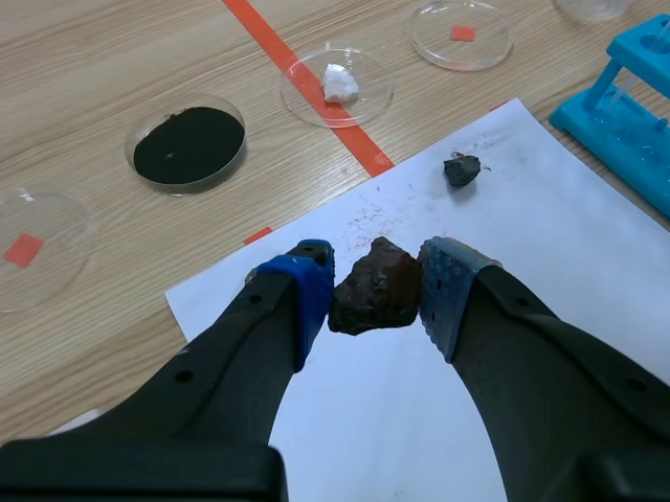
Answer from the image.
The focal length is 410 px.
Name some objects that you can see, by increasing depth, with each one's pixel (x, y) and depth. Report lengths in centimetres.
white paper sheet: [90, 415]; 21.3 cm
white paper sheet: [373, 416]; 22.2 cm
petri dish: [46, 235]; 27.7 cm
small black rock: [461, 170]; 27.9 cm
blue test tube rack: [633, 142]; 28.3 cm
black powder: [195, 143]; 30.8 cm
petri dish: [193, 143]; 30.8 cm
white rock: [339, 86]; 32.1 cm
petri dish: [300, 92]; 33.5 cm
petri dish: [432, 25]; 37.0 cm

